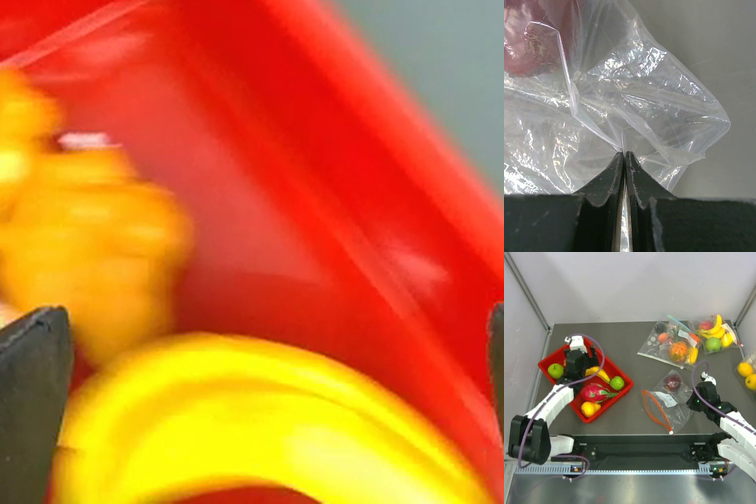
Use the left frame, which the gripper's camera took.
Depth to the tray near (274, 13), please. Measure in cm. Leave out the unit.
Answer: 27.6
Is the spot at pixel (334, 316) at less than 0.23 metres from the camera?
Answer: no
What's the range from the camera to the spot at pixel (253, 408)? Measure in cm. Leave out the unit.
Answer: 23.5
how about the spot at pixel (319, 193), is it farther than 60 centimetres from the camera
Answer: no
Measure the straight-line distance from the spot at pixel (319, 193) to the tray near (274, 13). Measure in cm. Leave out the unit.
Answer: 8.1
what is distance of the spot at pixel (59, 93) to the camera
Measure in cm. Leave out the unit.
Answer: 34.3
